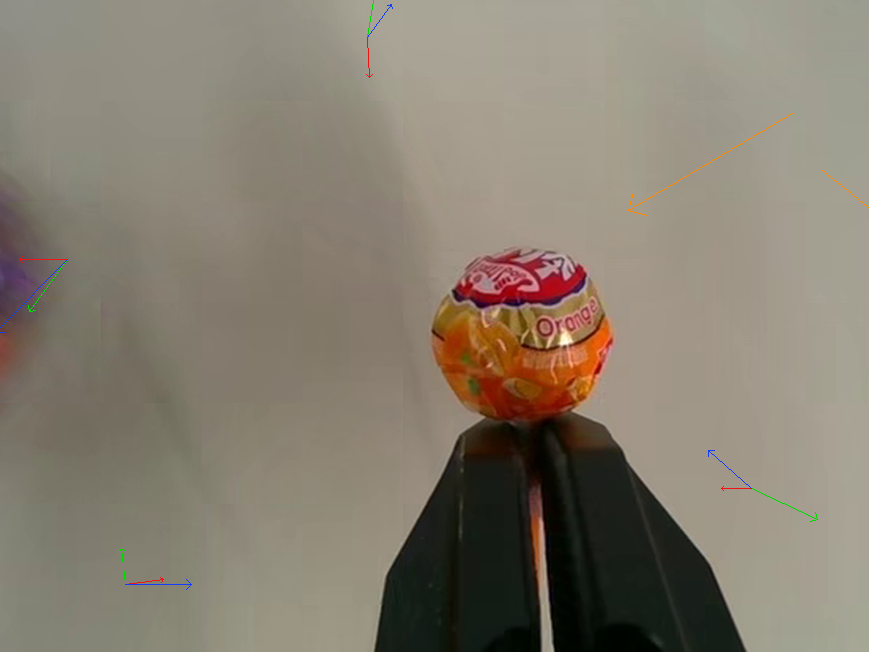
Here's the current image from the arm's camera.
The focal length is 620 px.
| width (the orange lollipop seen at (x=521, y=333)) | 2.6 cm |
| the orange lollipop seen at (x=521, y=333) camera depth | 8.7 cm |
